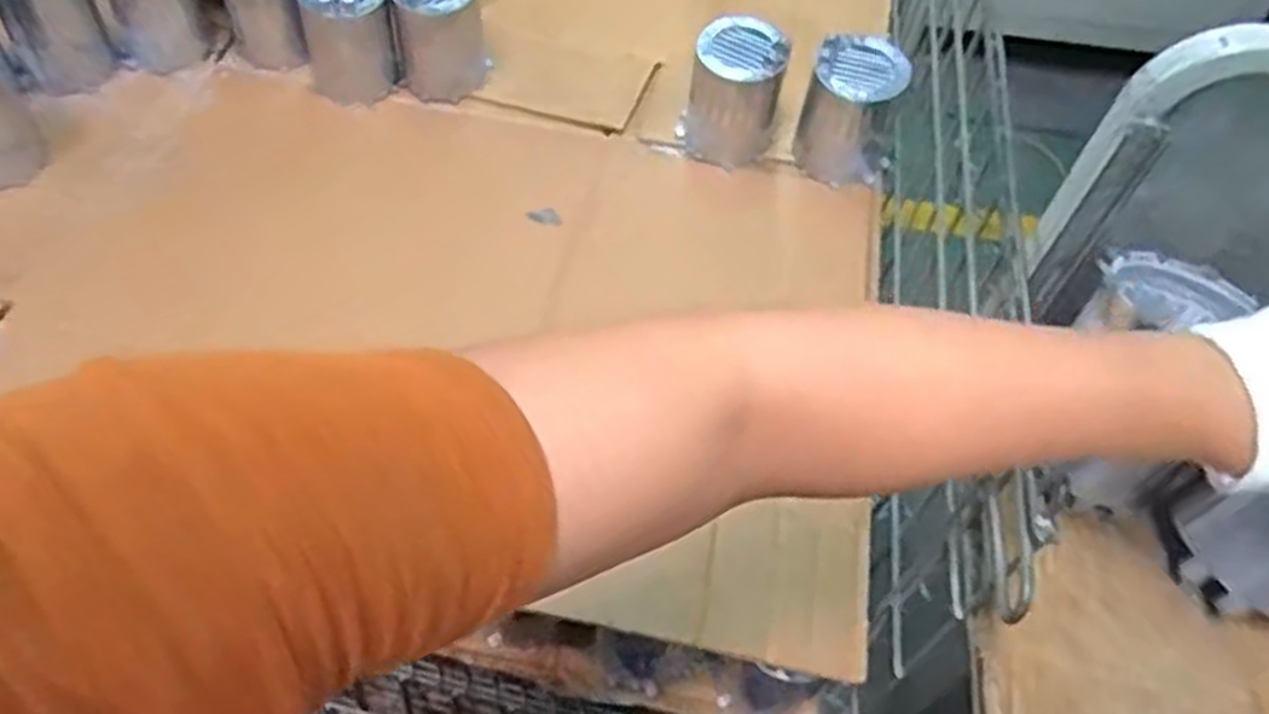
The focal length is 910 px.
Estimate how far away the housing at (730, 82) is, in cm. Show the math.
Opposite edges: (751, 15), (715, 164)
Actual span ≈ 15.5 cm
Apparent span = √((751 − 715)² + (164 − 15)²) = 153 px
Depth = focal length × actual span ÷ apparent span = 910 × 15.5 ÷ 153 = 92.2 cm
